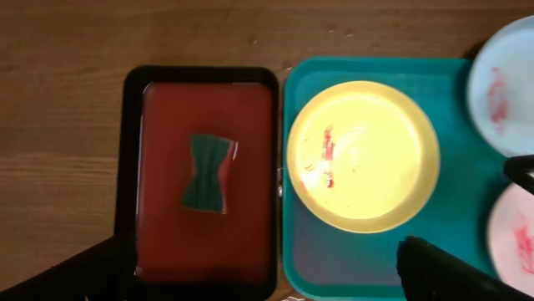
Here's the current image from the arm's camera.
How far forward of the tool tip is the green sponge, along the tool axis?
about 209 millimeters
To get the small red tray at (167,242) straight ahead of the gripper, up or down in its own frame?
down
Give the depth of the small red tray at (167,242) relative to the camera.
about 339 millimeters
